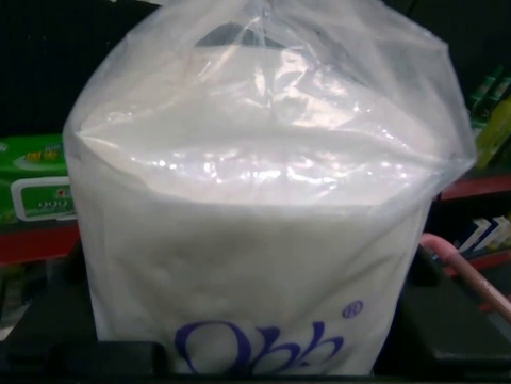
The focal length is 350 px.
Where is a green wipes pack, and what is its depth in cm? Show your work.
Pixel: (13, 166)
Edges: (4, 138), (11, 222)
Apparent size = √((11 − 4)² + (222 − 138)²) = 84 px
True size ≈ 9.6 cm
Distance = focal length × true size ÷ apparent size = 350 × 9.6 ÷ 84 = 40.0 cm
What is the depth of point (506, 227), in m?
1.065
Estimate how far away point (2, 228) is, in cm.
40.6
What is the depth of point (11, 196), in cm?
38.0
